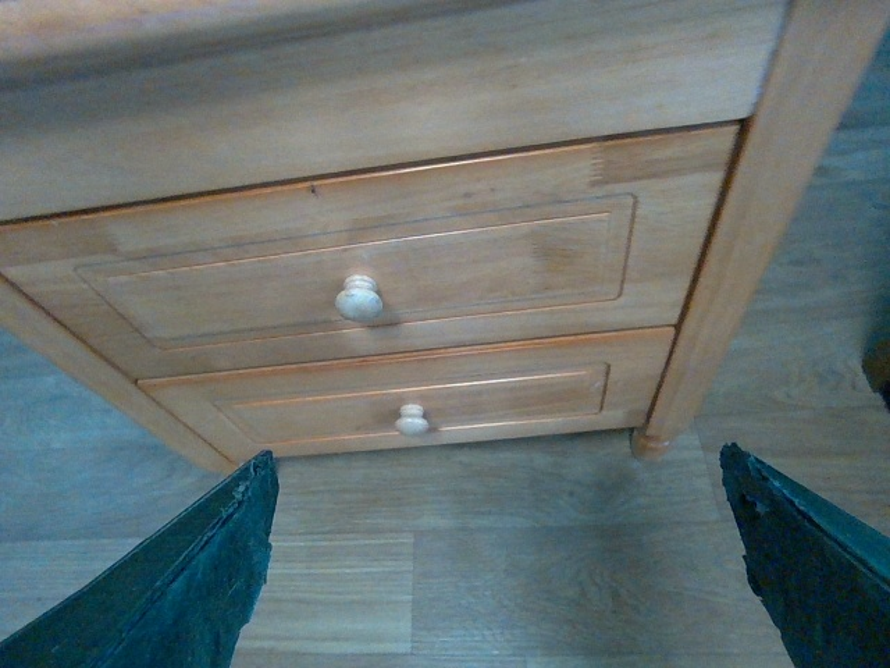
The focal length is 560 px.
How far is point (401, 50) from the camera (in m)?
0.201
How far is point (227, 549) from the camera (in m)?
0.080
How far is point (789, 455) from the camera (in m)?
0.543
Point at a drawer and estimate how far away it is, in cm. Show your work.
Position in the image: (576, 383)
Edge pixels: (185, 422), (659, 376)
Span in pixels = √((659 - 185)² + (422 - 376)²) = 476 px
Real span ≈ 37.0 cm
Depth = focal length · real span / span in pixels = 560 · 37.0 / 476 = 43.5 cm
